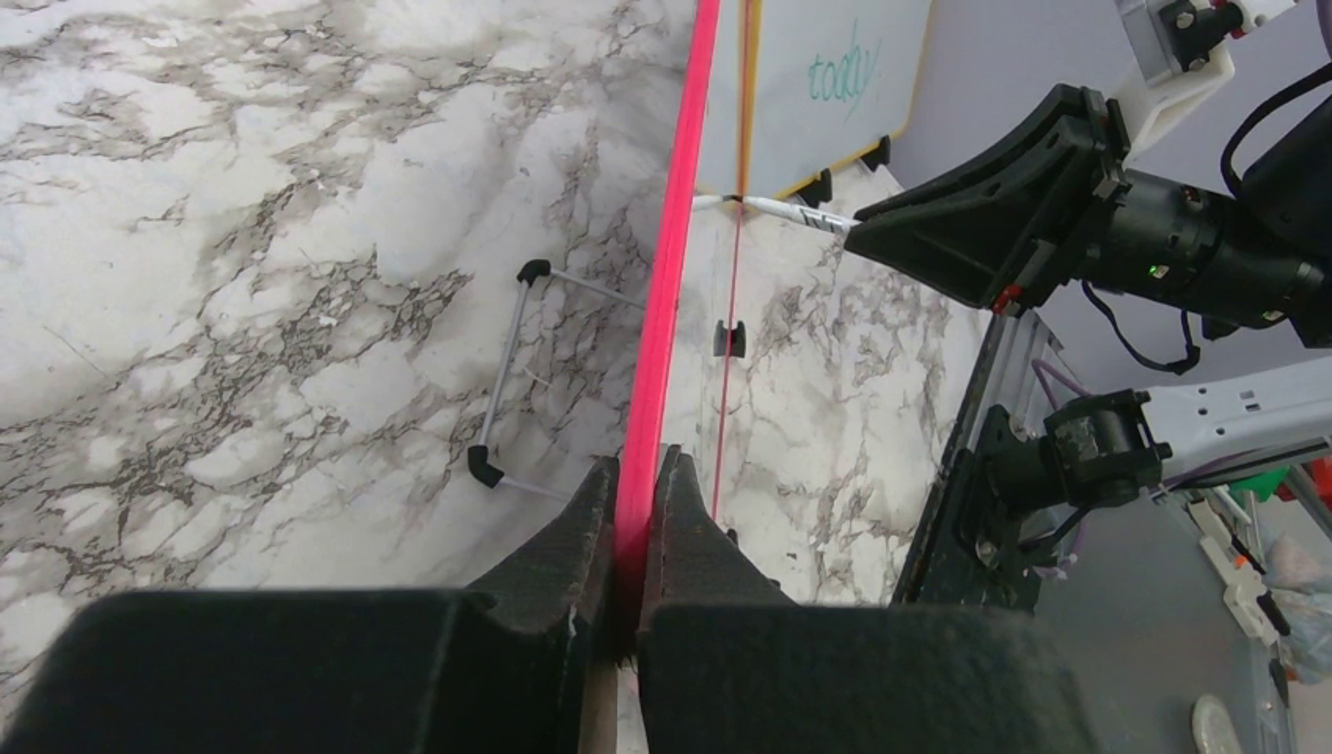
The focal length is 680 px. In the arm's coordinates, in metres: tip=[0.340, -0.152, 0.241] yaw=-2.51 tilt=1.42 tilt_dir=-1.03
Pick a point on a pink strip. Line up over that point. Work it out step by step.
Pink strip: pixel (668, 266)
Spot straight below the gripper: (400, 630)
Error right in the picture ≈ -0.011 m, after correcting for the viewing angle (in raw pixels, the point is right of the landing spot)
Error up in the picture ≈ 0.030 m
Picture right, in the arm's axes = (cos(yaw), sin(yaw)) = (cos(-2.51), sin(-2.51)) = (-0.807, -0.590)
Picture up, in the arm's axes = (-sin(yaw), cos(yaw)) = (0.590, -0.807)
Move = error right · picture right + error up · picture up = -0.011 · (-0.807, -0.590) + 0.030 · (0.590, -0.807) = (0.027, -0.018) m
New position = tip + move = (0.340, -0.152) + (0.027, -0.018) = (0.367, -0.170) m
Distance to move = √(0.027² + (-0.018)²) = 0.032 m
Lined up before the move (within 0.02 m)? 0.032 ≥ 0.02, so no
